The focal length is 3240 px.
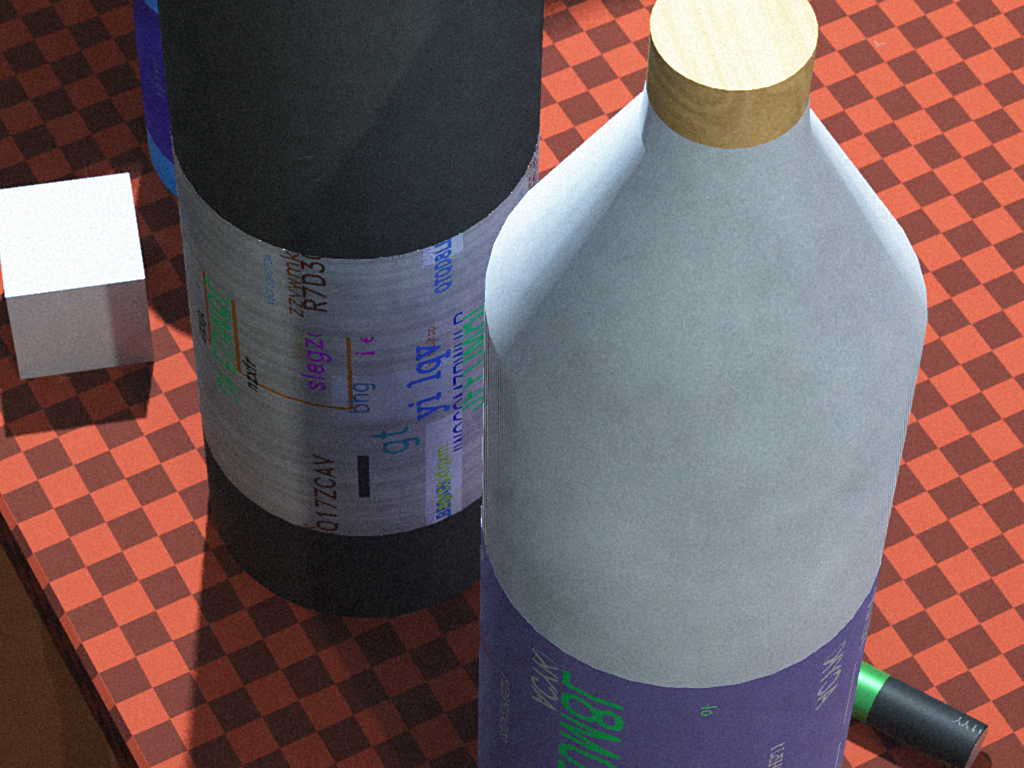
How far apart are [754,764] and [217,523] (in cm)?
22.3

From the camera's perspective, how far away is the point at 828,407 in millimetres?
616

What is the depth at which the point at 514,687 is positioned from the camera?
0.715 meters

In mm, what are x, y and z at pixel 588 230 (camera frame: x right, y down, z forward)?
(14, -29, 610)

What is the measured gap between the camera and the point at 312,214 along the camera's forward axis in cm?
73.4

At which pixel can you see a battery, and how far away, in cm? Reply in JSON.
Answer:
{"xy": [917, 718], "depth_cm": 83.9}

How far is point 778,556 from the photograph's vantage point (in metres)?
0.643

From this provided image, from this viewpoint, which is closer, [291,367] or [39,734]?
[291,367]

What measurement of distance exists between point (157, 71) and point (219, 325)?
5.77 inches

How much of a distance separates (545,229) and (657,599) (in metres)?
0.082

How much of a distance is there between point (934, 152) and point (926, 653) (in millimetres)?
176

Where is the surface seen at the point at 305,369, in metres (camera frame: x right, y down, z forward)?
(-0.050, -0.004, 0.782)

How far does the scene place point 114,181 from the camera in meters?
0.910

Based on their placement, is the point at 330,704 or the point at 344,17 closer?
the point at 344,17

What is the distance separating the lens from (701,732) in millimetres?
694

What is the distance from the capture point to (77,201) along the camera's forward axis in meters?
0.905

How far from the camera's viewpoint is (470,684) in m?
0.859

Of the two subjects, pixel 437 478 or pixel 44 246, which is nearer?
pixel 437 478
